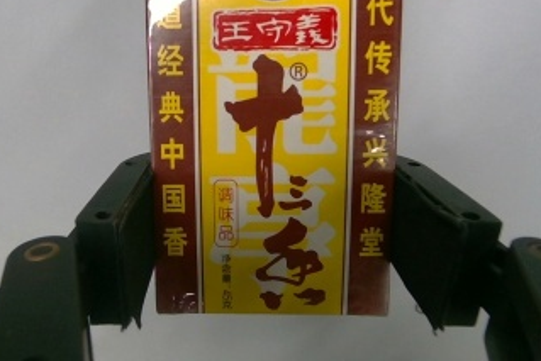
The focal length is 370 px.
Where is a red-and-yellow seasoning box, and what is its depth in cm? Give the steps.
Position in the image: (275, 26)
Opposite edges: (151, 134), (395, 134)
Span in pixels = 395 - 151 = 244 px
Real span: about 5.2 cm
Depth = focal length * real span / span in pixels = 370 * 5.2 / 244 = 7.9 cm
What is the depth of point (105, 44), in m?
0.150
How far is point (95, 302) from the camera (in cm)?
6.6
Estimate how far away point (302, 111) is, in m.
0.077
